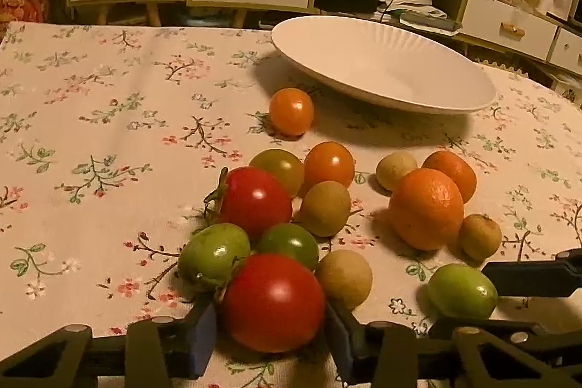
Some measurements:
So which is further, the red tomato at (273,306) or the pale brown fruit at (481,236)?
The pale brown fruit
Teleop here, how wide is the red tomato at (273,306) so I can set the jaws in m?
0.036 m
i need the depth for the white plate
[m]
0.384 m
